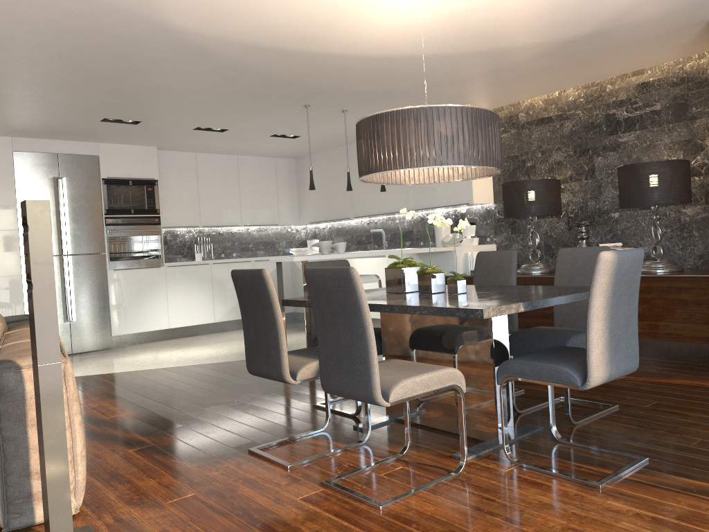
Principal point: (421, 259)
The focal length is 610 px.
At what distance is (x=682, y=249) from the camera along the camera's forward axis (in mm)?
5486

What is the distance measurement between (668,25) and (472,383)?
3.01 meters

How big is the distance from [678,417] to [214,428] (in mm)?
2700

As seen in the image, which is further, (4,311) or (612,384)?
(4,311)

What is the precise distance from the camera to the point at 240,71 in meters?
4.86

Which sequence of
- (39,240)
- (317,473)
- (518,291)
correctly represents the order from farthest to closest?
(518,291) → (317,473) → (39,240)

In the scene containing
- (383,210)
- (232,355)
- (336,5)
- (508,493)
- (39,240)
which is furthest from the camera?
(383,210)

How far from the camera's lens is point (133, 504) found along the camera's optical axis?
260cm

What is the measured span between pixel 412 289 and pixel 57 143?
18.5 ft

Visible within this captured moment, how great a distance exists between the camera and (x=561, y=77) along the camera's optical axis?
18.4ft

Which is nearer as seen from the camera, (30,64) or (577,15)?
(577,15)

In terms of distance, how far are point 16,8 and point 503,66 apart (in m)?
3.44

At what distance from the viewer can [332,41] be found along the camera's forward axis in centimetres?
428

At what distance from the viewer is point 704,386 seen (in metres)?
3.99

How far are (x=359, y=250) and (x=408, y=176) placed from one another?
564 cm

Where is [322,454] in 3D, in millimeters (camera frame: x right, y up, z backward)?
(-497, -974, -3048)

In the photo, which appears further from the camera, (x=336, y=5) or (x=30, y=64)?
(x=30, y=64)

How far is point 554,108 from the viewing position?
21.0ft

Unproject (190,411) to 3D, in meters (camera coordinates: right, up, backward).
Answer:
(-1.57, -1.03, -4.14)

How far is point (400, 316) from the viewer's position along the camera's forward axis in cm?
355

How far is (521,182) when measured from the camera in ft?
19.7

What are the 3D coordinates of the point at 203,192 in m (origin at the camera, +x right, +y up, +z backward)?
(-3.03, 0.93, -8.49)

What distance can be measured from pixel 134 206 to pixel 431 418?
19.1 ft
